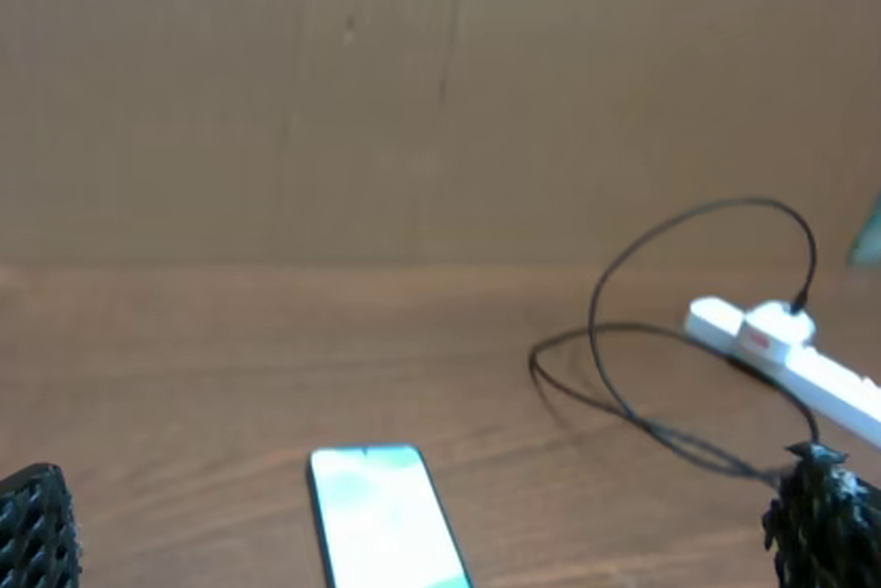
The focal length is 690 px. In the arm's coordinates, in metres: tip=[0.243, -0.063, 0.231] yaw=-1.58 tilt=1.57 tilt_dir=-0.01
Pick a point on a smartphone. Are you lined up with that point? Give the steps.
Smartphone: at (399, 584)
Going straight down, the gripper lands: below the picture
Offset right in the picture ~ 0.046 m
Offset up in the picture ~ 0.176 m
Picture right, in the arm's axes = (cos(yaw), sin(yaw)) = (cos(-1.58), sin(-1.58)) = (-0.009, -1.000)
Picture up, in the arm's axes = (-sin(yaw), cos(yaw)) = (1.000, -0.009)
Move = offset right * picture right + offset up * picture up = 0.046 * (-0.009, -1.000) + 0.176 * (1.000, -0.009) = (0.176, -0.048) m
Goal = tip + move = (0.243, -0.063) + (0.176, -0.048) = (0.419, -0.111) m
Distance to move = sqrt(0.176**2 + (-0.048)**2) = 0.182 m
Lined up (within 0.02 m)? 0.182 >= 0.02, so no
